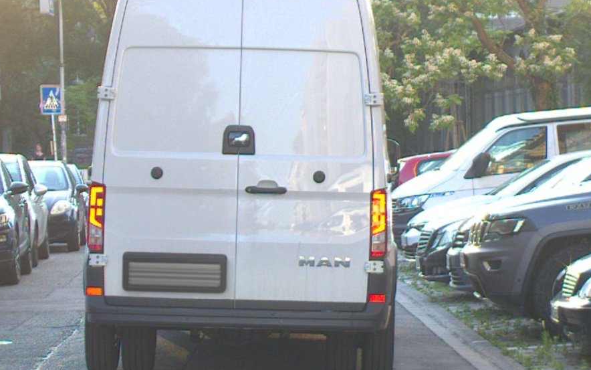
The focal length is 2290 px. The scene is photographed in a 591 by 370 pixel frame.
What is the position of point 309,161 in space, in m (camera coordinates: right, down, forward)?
(0.09, -0.14, 14.03)

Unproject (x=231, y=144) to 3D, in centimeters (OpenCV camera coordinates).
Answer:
(-39, -24, 1404)

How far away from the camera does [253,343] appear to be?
15063 millimetres

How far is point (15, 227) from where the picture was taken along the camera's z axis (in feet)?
86.7

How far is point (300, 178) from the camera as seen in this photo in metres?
14.0

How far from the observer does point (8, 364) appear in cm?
1628

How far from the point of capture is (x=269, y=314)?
550 inches

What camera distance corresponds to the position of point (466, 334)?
19.9 metres

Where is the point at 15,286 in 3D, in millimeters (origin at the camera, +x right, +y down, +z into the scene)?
(-3213, 1157, 26203)

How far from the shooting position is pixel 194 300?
14.0m

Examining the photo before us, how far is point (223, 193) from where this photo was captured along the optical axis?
14031mm

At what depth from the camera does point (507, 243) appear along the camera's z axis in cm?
1861
